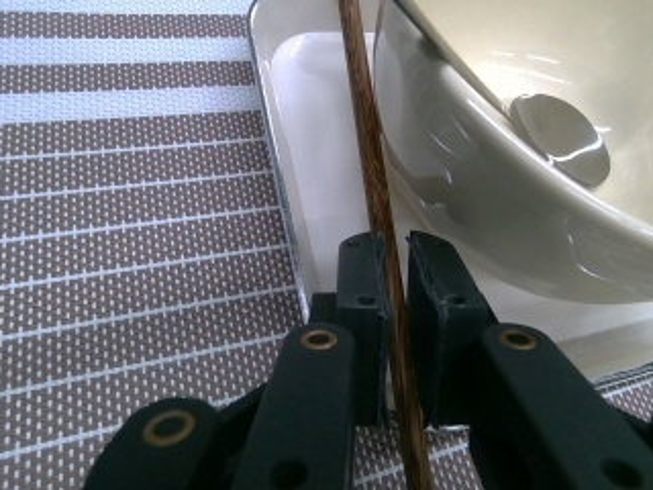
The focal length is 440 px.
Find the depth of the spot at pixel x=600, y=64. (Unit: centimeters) 14 centimeters
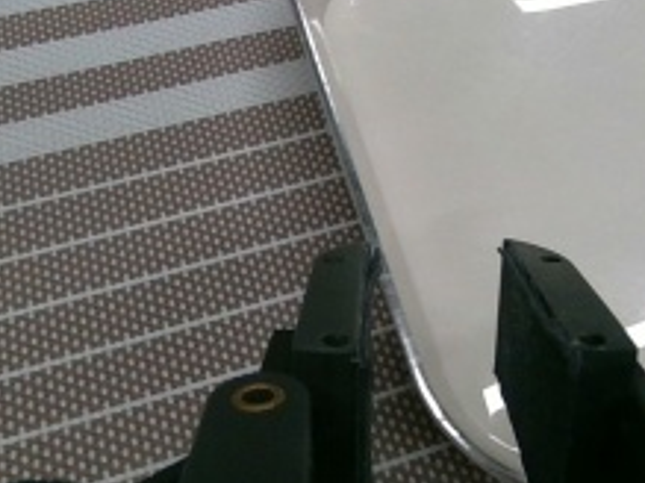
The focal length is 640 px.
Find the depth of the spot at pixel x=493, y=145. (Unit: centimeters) 15 centimeters
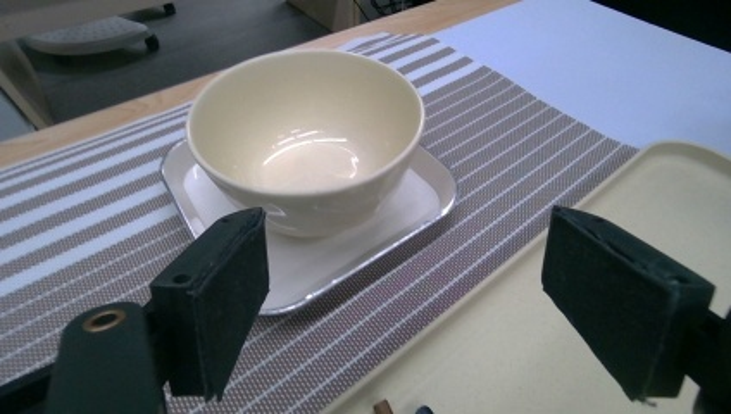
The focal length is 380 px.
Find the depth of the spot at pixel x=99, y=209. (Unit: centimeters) 24 centimeters
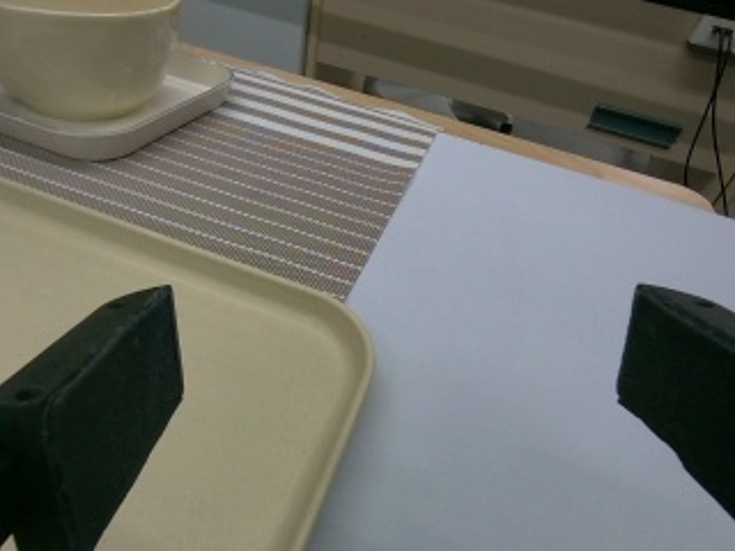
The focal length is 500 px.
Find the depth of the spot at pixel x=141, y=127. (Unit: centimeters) 27 centimeters
